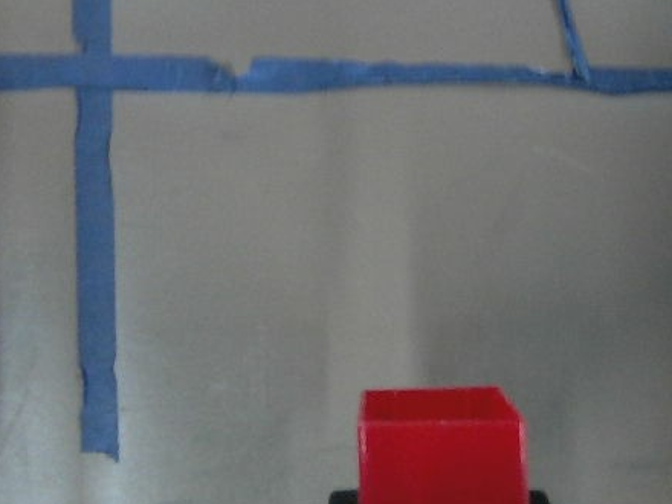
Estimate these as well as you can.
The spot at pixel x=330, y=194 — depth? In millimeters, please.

200 mm.

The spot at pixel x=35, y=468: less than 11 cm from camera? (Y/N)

N.

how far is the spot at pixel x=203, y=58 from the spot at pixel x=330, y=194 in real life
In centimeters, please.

5.1 cm.

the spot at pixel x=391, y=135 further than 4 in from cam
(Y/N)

Y.

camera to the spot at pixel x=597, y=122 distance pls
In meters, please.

0.200 m.

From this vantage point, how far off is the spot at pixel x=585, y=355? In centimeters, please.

20.1 cm.

